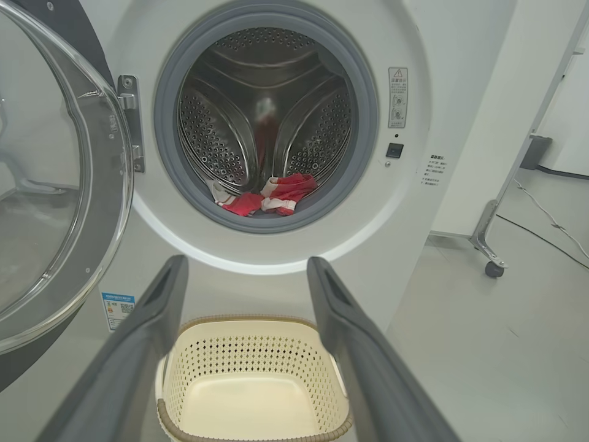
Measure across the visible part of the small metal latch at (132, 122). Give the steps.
Physical span: about 13.8 cm
Opposite edges: (125, 74), (140, 172)
Apparent span = sqrt((140 - 125)^2 + (172 - 74)^2) = 99 px
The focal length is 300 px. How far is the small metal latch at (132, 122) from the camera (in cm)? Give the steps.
Depth = focal length * physical span / apparent span = 300 * 13.8 / 99 = 41.8 cm
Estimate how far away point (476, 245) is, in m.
1.109
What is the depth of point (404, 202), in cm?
46.2
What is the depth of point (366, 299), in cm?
55.6
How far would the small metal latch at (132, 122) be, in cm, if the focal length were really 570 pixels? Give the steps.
Depth = focal length * physical span / apparent span = 570 * 13.8 / 99 = 79.5 cm
